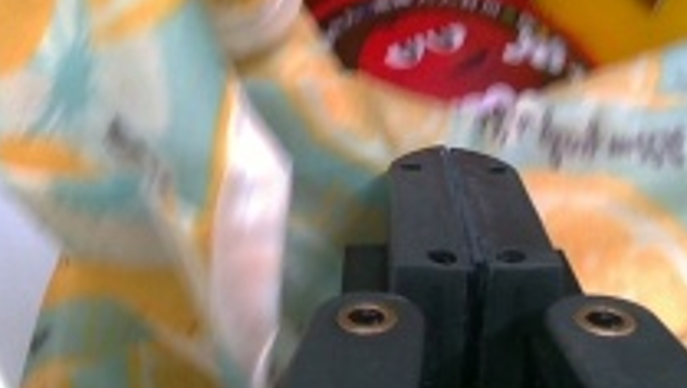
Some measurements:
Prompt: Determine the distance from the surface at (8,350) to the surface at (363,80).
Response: around 110 millimeters

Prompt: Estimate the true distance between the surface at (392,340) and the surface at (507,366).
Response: around 18 millimeters

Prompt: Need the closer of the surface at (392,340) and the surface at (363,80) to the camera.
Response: the surface at (392,340)

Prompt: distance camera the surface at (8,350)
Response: around 169 millimeters

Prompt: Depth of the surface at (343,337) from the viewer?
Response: around 71 millimeters

